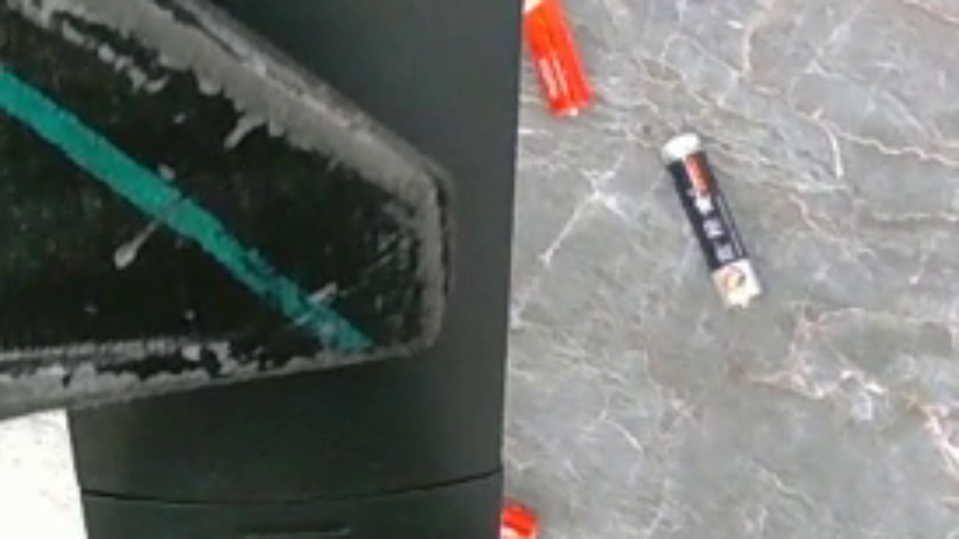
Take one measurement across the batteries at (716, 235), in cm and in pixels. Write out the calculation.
Real size ≈ 4.3 cm
Opposite edges: (675, 136), (744, 301)
Size in pixels = √((744 − 675)² + (301 − 136)²) = 179 px
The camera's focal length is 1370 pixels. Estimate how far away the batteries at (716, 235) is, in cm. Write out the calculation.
Distance from the camera = focal length × real size / size in pixels = 1370 × 4.3 / 179 = 32.9 cm
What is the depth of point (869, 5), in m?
0.332
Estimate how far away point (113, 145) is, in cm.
7.9
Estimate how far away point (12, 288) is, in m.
0.086
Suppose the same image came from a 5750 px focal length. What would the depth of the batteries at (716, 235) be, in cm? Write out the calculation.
Distance from the camera = focal length × real size / size in pixels = 5750 × 4.3 / 179 = 138.1 cm
